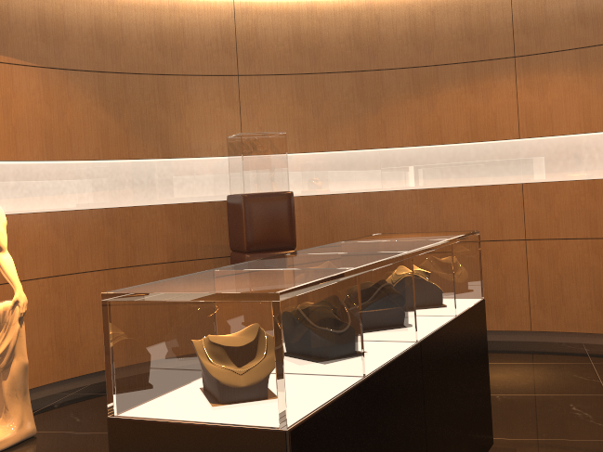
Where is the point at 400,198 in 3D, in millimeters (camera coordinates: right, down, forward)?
(940, -265, 7783)

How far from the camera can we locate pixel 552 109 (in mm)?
7294

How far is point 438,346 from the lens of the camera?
3631mm

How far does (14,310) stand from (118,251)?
5.72 ft

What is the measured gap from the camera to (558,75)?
7241 mm

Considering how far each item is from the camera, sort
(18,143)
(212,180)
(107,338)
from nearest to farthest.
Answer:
(107,338), (18,143), (212,180)

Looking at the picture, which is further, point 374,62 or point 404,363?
point 374,62

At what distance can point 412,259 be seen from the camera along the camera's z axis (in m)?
3.36

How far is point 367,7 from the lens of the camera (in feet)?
25.3

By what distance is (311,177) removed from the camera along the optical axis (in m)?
7.76

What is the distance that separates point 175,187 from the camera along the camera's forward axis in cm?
732

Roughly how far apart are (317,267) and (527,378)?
383 cm

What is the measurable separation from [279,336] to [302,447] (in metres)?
0.33

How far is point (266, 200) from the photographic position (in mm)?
6776

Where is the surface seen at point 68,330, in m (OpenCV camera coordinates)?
(-1.87, 0.84, 6.65)

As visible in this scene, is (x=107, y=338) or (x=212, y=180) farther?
(x=212, y=180)

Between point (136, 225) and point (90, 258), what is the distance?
509 millimetres

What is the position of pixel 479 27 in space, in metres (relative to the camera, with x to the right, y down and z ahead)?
(1.65, -1.83, 7.52)

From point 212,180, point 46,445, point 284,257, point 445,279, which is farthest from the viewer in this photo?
point 212,180

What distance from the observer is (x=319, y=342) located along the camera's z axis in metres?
2.48

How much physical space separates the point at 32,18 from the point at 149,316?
4.72 m

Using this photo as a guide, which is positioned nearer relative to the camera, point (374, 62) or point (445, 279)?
point (445, 279)

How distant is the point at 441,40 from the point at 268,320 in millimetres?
5899
